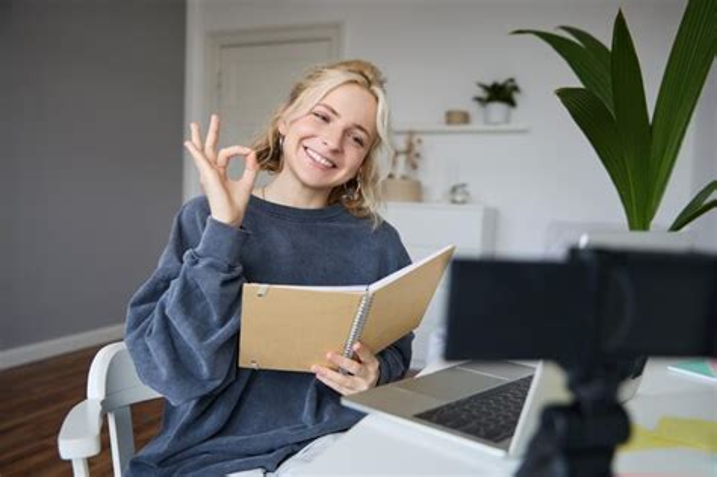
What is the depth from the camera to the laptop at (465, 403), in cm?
71.0
